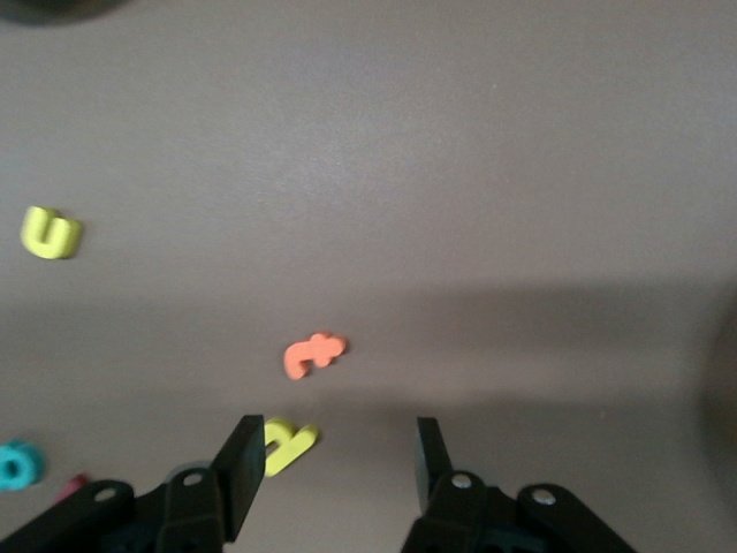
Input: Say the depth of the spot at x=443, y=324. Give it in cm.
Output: 21.5cm.
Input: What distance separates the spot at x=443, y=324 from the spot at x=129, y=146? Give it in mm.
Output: 184mm.
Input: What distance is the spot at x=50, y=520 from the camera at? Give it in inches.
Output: 3.9in.
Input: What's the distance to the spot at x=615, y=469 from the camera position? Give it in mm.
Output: 210mm.
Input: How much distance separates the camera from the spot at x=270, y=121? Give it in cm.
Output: 21.7cm.
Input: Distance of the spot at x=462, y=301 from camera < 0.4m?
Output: Yes.
